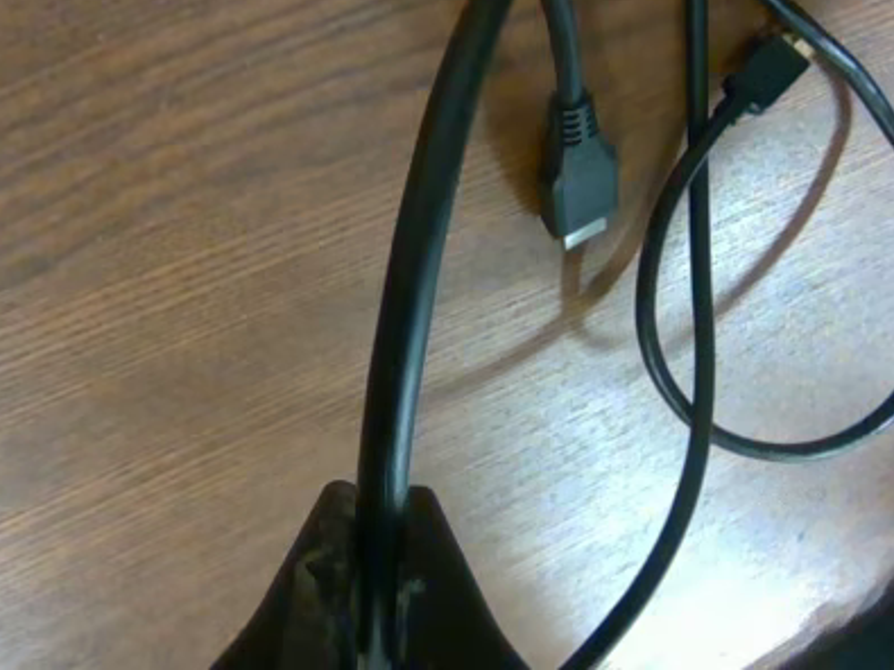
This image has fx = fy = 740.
For a two-finger grasp, how wide is the small plug at pixel (x=580, y=157) in mm? Digits only.
22
Estimate the camera's range to the small plug at pixel (x=580, y=157). Use mm. Digits only.
196
